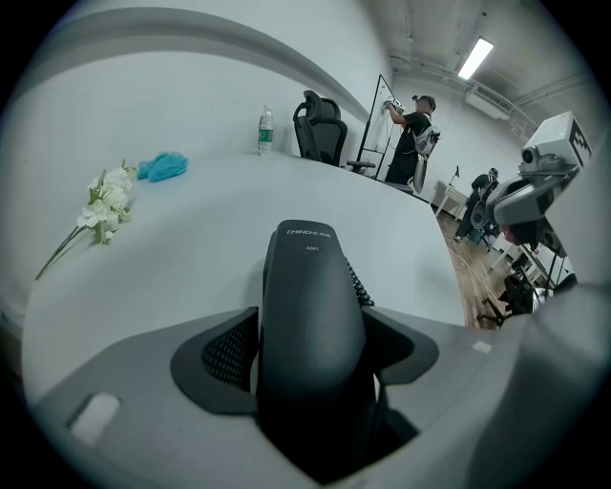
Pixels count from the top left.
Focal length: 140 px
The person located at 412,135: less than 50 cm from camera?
no
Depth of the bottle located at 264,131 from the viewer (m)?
About 0.517 m from the camera.
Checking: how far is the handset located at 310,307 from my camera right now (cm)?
Estimated at 8.1 cm.
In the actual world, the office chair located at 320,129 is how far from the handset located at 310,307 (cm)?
Roughly 119.1 cm.
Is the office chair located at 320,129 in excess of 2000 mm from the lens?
no
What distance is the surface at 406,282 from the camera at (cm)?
Depth: 15.9 cm.
